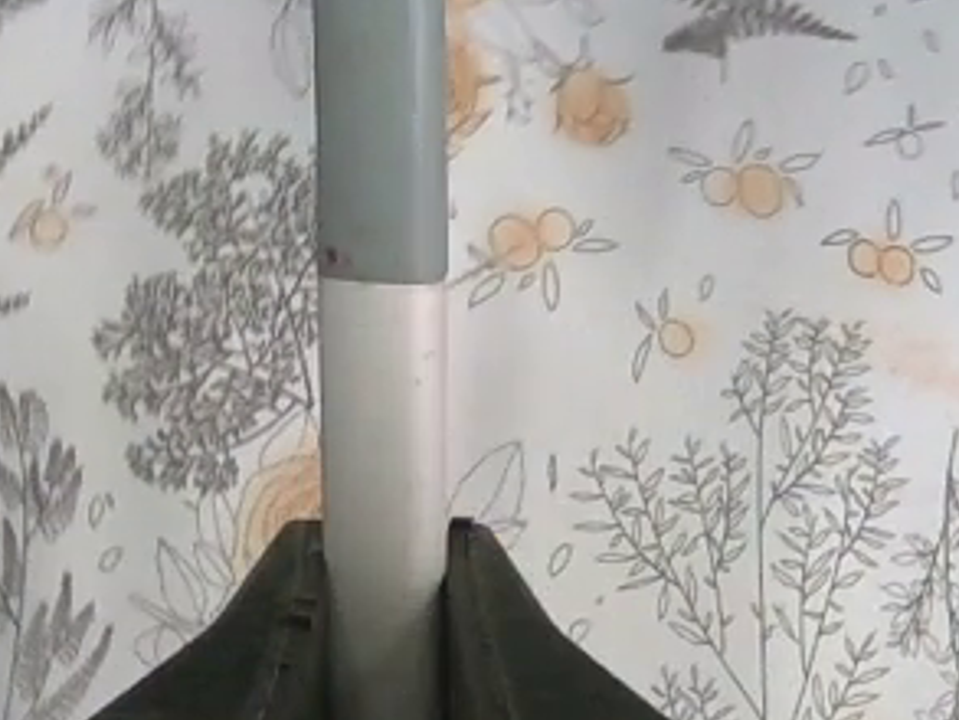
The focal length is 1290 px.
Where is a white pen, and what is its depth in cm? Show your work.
Location: (378, 414)
Edge pixels: (325, 522), (446, 521)
Apparent size = √((446 − 325)² + (522 − 521)²) = 121 px
Physical size ≈ 1.2 cm
Distance = focal length × physical size ÷ apparent size = 1290 × 1.2 ÷ 121 = 12.8 cm
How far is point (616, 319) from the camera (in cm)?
28.8
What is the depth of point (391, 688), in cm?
12.7
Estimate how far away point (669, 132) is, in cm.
30.0
